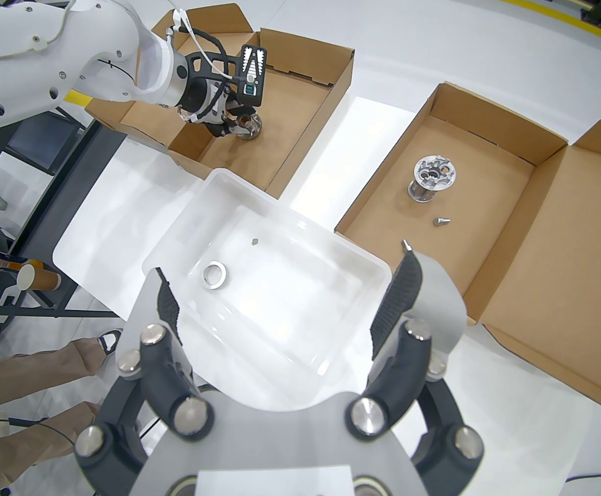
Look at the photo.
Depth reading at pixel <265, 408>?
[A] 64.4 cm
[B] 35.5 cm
[B]
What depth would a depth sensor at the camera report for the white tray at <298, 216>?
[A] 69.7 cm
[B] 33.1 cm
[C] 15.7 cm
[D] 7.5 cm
[B]
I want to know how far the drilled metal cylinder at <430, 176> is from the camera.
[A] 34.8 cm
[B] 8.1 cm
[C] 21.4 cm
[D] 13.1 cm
[A]
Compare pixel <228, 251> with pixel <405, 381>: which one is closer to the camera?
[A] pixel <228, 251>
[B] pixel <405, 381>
[B]
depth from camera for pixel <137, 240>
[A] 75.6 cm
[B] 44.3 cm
[B]
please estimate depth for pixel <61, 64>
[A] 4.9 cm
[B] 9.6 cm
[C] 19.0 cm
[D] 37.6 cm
[C]
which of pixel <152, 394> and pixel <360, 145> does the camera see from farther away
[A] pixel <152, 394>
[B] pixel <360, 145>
[B]
